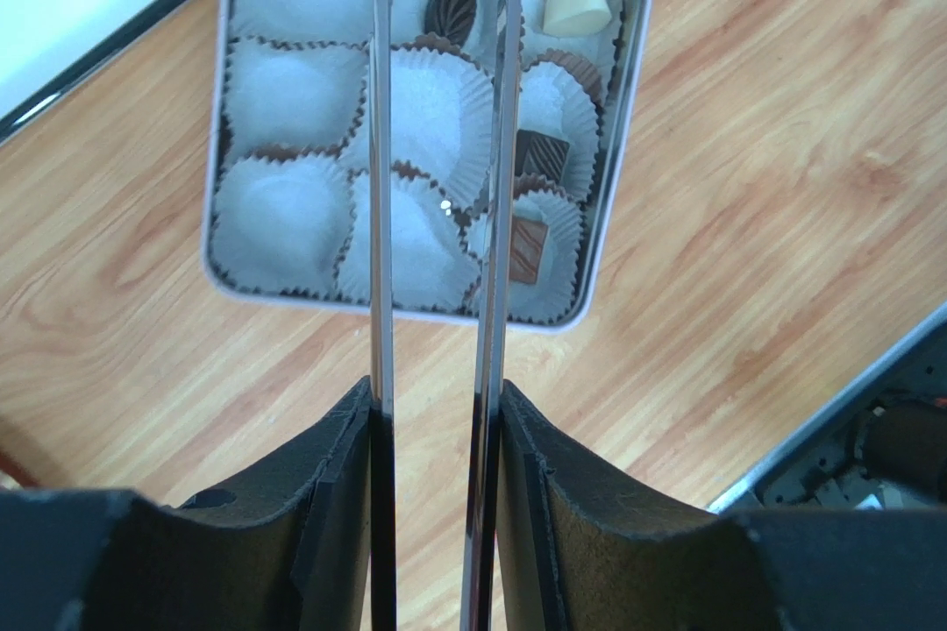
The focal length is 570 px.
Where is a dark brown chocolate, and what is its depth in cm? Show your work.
Position in the image: (530, 230)
Edges: (517, 281), (531, 220)
Size in pixels = √((531 − 517)² + (281 − 220)²) = 63 px
Actual size ≈ 3.3 cm
Distance = focal length × actual size ÷ size in pixels = 570 × 3.3 ÷ 63 = 29.9 cm
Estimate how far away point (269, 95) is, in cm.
25.8
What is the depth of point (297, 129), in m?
0.26
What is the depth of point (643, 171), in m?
0.33
